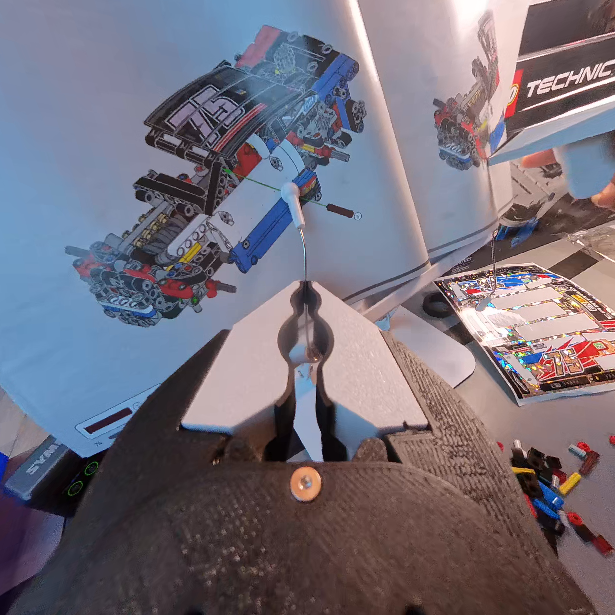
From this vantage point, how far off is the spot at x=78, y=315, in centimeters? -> Around 11.8 centimeters
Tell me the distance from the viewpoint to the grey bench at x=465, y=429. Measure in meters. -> Around 0.064 meters
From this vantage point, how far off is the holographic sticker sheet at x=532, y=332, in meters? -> Around 0.305 meters
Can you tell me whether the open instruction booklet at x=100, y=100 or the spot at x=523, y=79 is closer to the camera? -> The open instruction booklet at x=100, y=100
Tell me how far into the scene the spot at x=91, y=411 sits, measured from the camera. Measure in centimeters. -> Around 13.2 centimeters
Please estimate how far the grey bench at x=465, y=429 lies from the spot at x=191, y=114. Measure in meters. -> Around 0.160 meters
